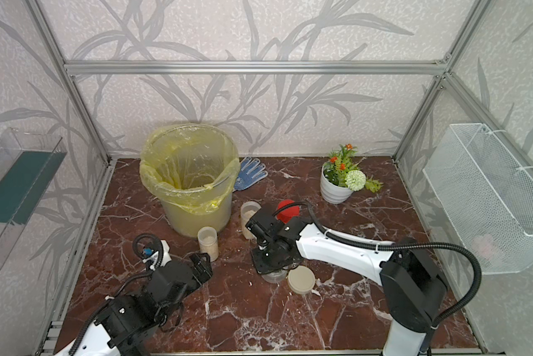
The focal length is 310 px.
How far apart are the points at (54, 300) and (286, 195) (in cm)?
81.4
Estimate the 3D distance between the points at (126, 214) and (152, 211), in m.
0.089
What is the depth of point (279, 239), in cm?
64.7
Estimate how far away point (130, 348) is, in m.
0.543
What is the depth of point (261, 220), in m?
0.711
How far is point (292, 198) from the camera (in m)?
1.106
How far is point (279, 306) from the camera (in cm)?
86.3
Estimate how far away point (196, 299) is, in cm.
87.9
